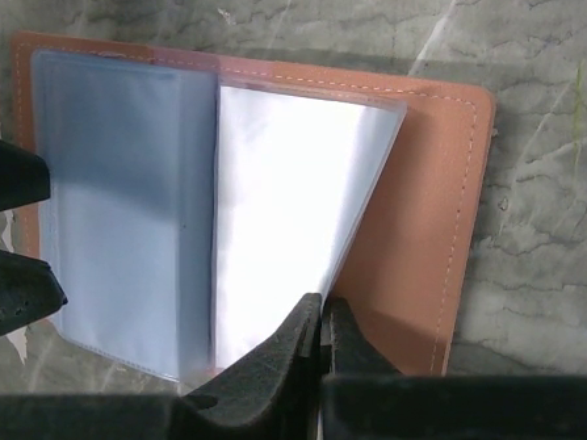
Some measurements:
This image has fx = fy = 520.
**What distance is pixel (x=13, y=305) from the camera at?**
roughly 12.1cm

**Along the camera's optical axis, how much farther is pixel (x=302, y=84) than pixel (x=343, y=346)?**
roughly 4.1cm

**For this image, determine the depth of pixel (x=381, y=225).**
roughly 14.1cm

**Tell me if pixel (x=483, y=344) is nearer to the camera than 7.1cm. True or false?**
false

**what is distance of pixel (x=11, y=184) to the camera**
roughly 17.3cm

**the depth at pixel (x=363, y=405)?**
roughly 3.2cm

